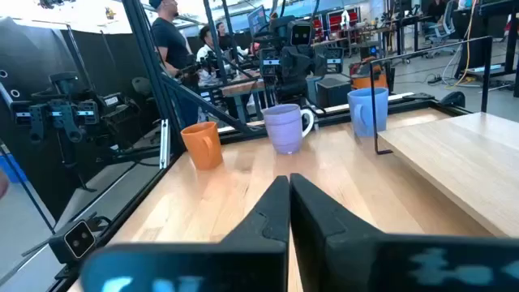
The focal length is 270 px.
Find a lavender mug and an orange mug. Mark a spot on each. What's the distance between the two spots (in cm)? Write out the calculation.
Lavender mug: pixel (281, 116), depth ≈ 57.0 cm
Orange mug: pixel (200, 138), depth ≈ 59.2 cm
Gap across the image ≈ 18.5 cm
Depth gap = 59.2 - 57.0 = 2.2 cm
Total distance = √(gap across the image² + depth gap²) = √(18.5² + 2.2²) = 18.6 cm
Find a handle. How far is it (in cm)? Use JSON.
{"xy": [305, 112], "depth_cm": 62.3}
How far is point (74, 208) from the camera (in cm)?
247.6
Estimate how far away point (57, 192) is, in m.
2.391
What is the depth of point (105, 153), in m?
0.850
